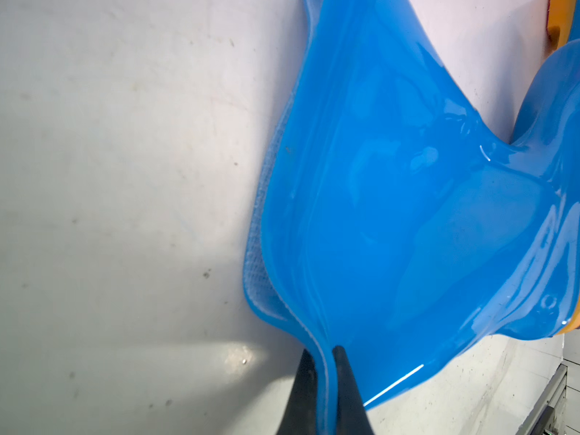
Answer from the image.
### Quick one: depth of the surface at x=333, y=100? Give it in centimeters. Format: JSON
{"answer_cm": 8.6}

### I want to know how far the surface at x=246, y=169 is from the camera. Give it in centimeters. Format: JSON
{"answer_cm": 8.2}

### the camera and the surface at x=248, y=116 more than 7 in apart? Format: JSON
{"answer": false}

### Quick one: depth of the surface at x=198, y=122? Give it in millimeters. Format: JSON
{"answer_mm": 74}

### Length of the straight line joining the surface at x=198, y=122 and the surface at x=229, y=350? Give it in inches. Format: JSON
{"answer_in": 2.8}

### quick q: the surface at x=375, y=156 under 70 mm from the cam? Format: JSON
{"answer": false}

